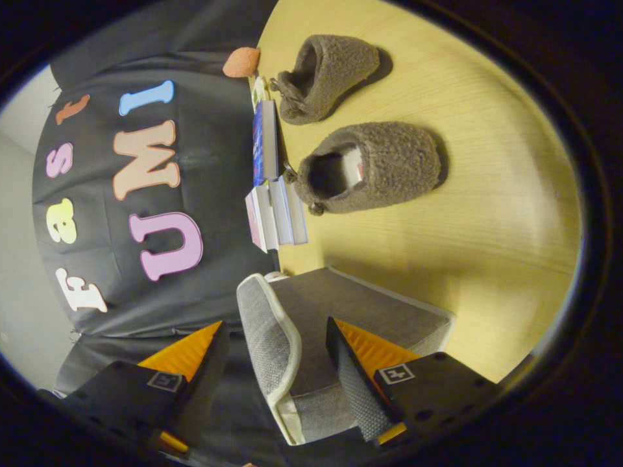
Need the farther of pixel (x=189, y=375) and pixel (x=102, y=238) from the camera.
[A] pixel (x=189, y=375) [B] pixel (x=102, y=238)
B
camera to pixel (x=407, y=113) distance pls
[A] 37.0 centimeters [B] 55.5 centimeters [C] 24.6 centimeters [D] 16.4 centimeters
D
What's the camera's distance to pixel (x=426, y=143)?
[A] 12.2 centimeters [B] 8.5 centimeters [C] 17.5 centimeters
A
Work out how far pixel (x=170, y=120) is from the camera's viewpoint.
[A] 36.3 centimeters [B] 222.1 centimeters [C] 121.5 centimeters [D] 66.4 centimeters
D
Which has the lower depth value, pixel (x=102, y=271) or pixel (x=320, y=157)?
[A] pixel (x=102, y=271) [B] pixel (x=320, y=157)
B
Tell me how far it is between pixel (x=170, y=120) and pixel (x=426, y=143).
[A] 101.5 centimeters [B] 153.2 centimeters
A
distance pixel (x=102, y=271) and pixel (x=102, y=238)
[A] 51.5 centimeters [B] 10.6 centimeters [C] 18.0 centimeters [D] 30.4 centimeters
C
